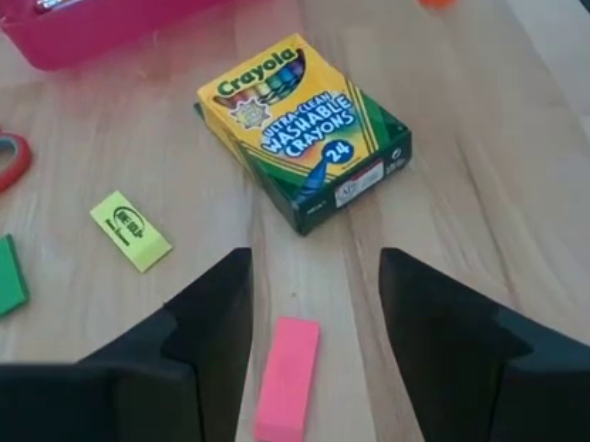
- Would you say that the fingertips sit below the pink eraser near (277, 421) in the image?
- No.
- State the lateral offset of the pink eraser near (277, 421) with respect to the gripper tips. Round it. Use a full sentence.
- With respect to the gripper tips, the lateral displacement of the pink eraser is 1 cm left.
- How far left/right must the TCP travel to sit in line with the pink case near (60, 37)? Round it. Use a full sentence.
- The lateral shift required before the jaws line up with the pink case near (60, 37) is 15 cm left.
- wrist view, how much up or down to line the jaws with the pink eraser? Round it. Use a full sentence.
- To line the gripper up with the pink eraser in its own frame, it must move 9 cm down.
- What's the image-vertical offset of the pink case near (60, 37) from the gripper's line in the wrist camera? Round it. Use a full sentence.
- In the wrist view, the vertical jog that puts the tool tip in line with the pink case near (60, 37) is 5 cm up.
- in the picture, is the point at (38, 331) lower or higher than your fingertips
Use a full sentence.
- The point at (38, 331) is lower in the picture.
